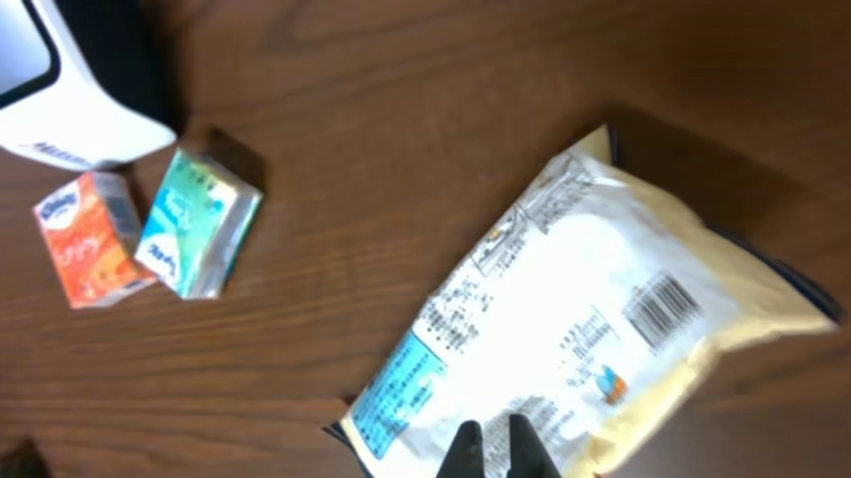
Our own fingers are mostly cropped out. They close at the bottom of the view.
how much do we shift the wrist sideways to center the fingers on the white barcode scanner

22.0 cm to the left.

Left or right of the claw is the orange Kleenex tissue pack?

Left.

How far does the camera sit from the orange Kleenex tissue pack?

30.5 cm.

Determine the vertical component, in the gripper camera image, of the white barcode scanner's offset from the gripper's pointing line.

3.7 cm up.

